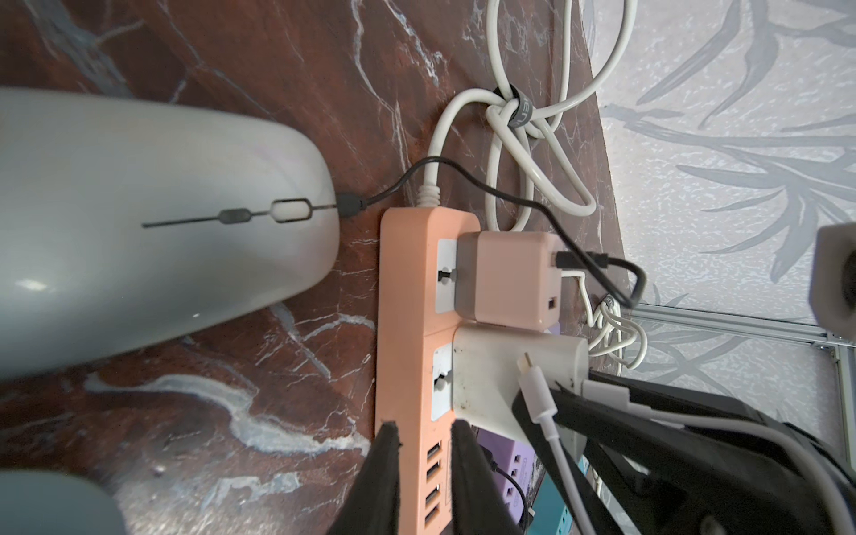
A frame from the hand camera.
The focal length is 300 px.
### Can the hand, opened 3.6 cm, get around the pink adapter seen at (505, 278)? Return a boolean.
false

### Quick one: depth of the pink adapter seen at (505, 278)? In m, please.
around 0.134 m

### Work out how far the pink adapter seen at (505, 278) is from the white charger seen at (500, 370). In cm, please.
around 4.1 cm

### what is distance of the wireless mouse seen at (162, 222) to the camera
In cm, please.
around 7.4 cm

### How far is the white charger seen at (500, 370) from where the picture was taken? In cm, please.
around 14.1 cm

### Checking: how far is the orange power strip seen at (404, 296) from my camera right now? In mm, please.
around 143 mm

